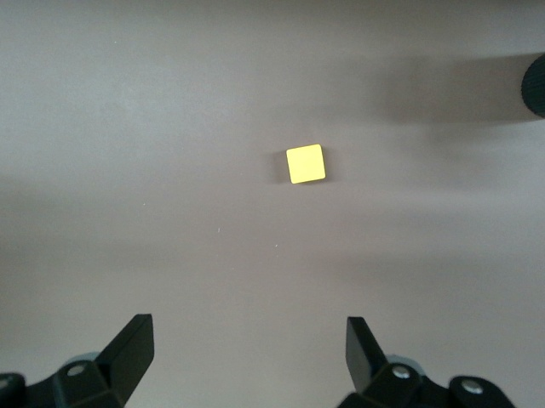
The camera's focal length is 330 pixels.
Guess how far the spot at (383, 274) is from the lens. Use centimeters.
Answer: 54.7 centimetres
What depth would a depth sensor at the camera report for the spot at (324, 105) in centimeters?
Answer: 50.6 centimetres
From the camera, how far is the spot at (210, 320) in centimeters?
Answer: 57.7 centimetres
